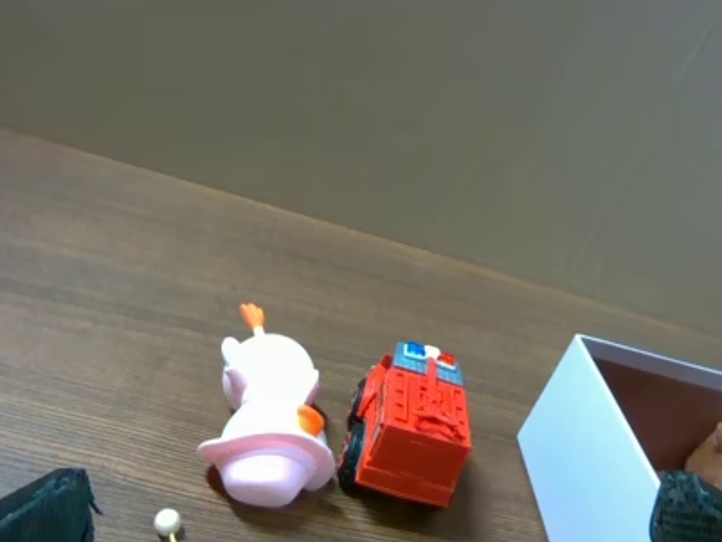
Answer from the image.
### Which one is closer to the lens, the spot at [67, 27] or the spot at [197, 429], in this image?
The spot at [197, 429].

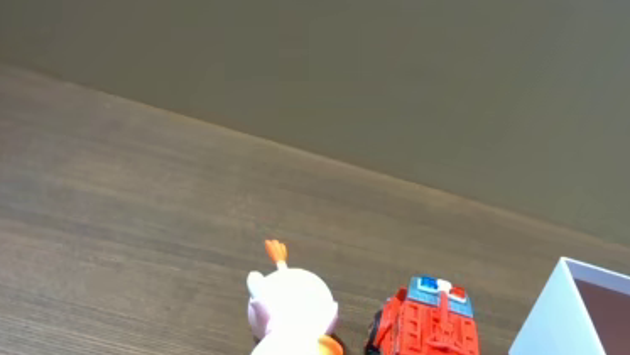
### Which one is closer to the lens, the spot at [509, 149] or the spot at [387, 345], in this image?
The spot at [387, 345].

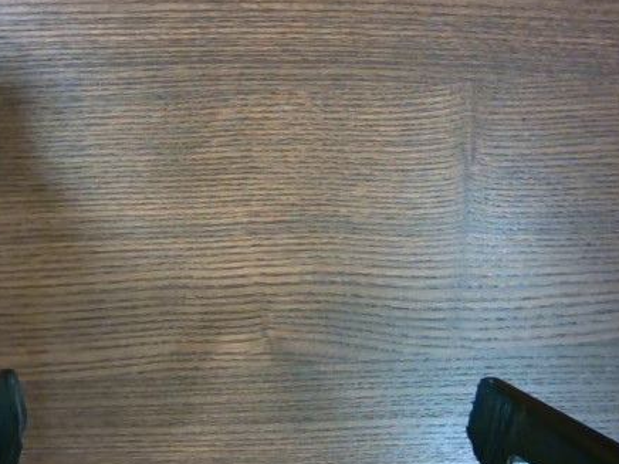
### Which one is closer to the lens, the spot at [510, 376] or the spot at [213, 165], in this image?
The spot at [213, 165].

